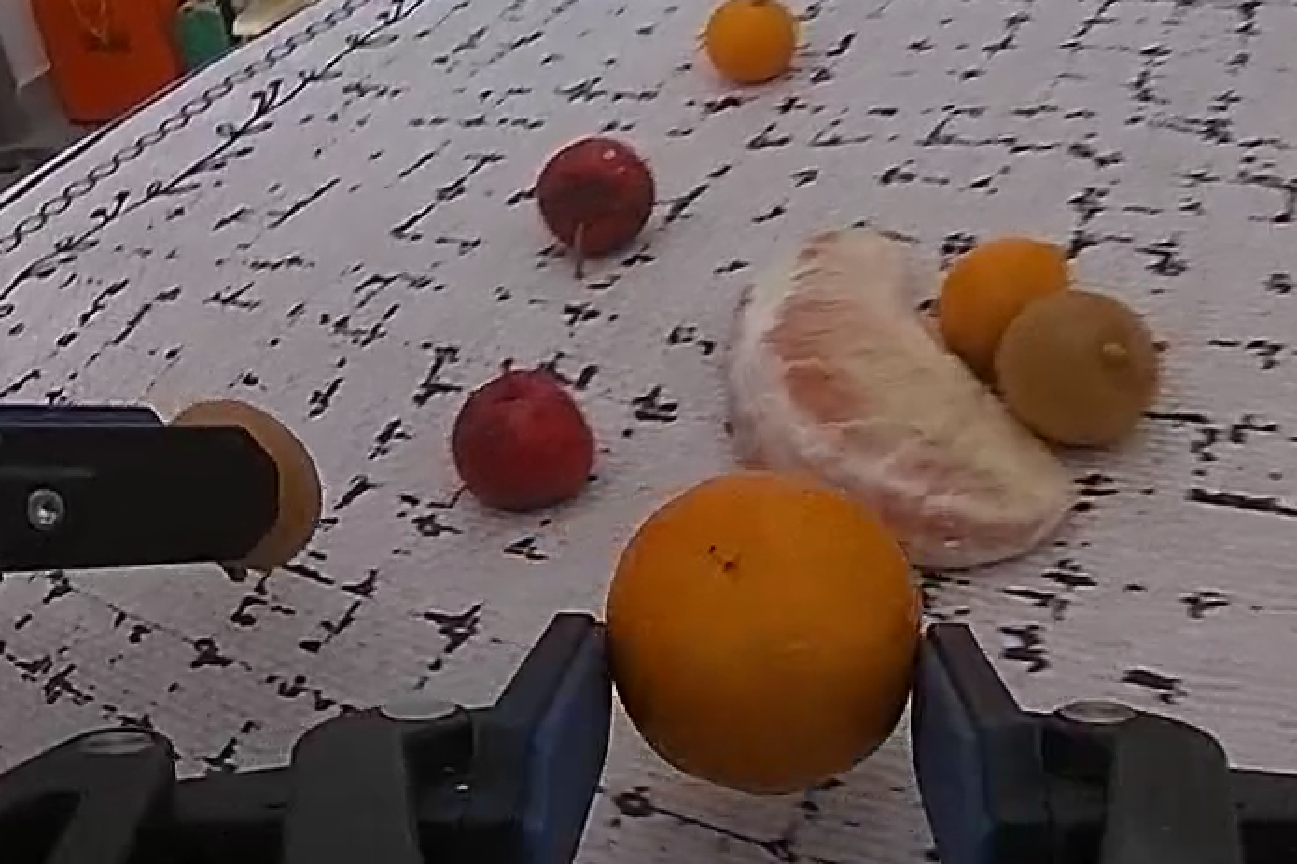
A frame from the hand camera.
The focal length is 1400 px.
In a mirror-image copy of this picture, where would the small red fruit @ (517, 443) be relative to the peeled citrus segment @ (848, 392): right or left?
Right
If an object at the centre and the peeled citrus segment were listed from left to right, would the peeled citrus segment be listed after or before the centre object?
After
A box must be placed so both the small red fruit @ (517, 443) and the brown kiwi-like fruit @ (1077, 368) are to its left in the image. Which one should it sit just beside, the brown kiwi-like fruit @ (1077, 368) or the small red fruit @ (517, 443)?
The brown kiwi-like fruit
After turning this image 90 degrees to the left, is the brown kiwi-like fruit @ (1077, 368) in the bottom or top half?
Top
